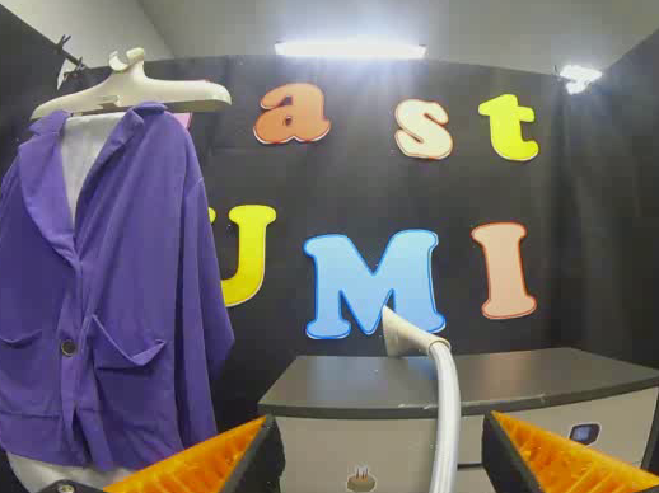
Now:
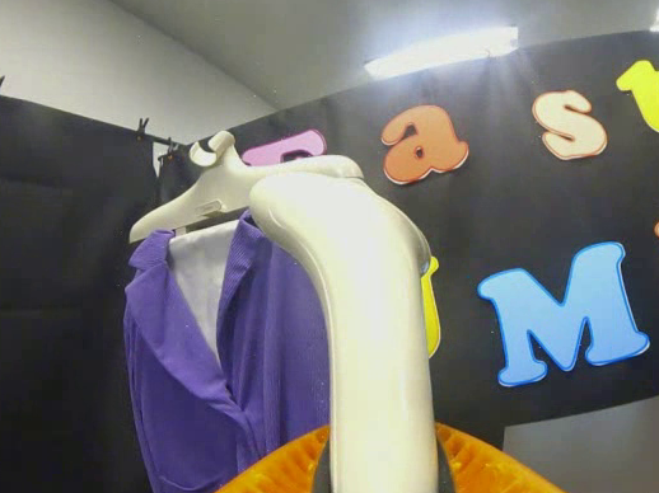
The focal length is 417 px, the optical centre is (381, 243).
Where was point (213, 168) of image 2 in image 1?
[121, 73]
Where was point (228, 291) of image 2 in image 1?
[99, 162]
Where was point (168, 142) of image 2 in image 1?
[77, 62]
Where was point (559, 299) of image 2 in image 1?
[372, 268]
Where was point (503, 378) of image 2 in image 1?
[310, 329]
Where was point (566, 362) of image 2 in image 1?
[368, 326]
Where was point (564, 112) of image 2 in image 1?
[422, 118]
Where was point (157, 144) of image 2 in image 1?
[68, 61]
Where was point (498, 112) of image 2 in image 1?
[366, 104]
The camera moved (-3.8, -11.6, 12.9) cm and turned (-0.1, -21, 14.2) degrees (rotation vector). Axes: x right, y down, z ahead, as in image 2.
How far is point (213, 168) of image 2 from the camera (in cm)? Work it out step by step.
In image 1: (121, 73)
Lens distortion: too large to triangulate
Estimated depth: about 54.9 cm
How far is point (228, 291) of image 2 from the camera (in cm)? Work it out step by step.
In image 1: (99, 162)
Lens distortion: too large to triangulate
Estimated depth: about 43.6 cm
